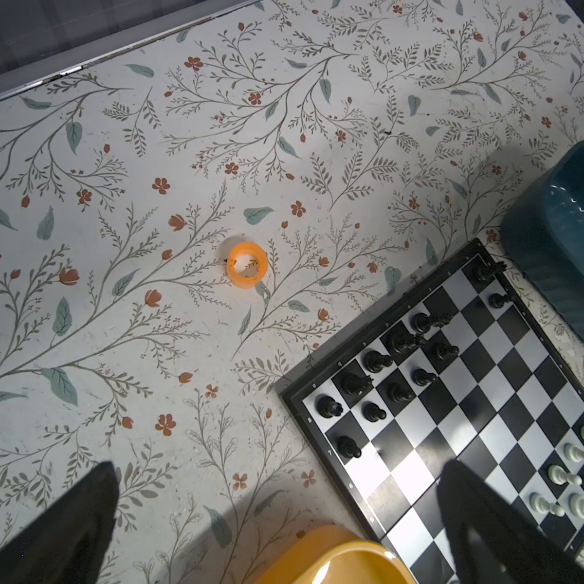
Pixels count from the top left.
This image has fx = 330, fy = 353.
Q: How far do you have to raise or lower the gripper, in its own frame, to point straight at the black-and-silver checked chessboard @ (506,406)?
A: You'd move 6.3 in down.
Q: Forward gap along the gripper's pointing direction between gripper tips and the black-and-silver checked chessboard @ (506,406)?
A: Close to 7.3 in.
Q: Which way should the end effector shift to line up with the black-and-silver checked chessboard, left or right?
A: Right, no doubt.
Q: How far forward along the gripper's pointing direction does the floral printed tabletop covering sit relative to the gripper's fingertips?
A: Estimated 6.9 in.
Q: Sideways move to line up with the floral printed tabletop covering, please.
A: It comes to 8.0 in left.
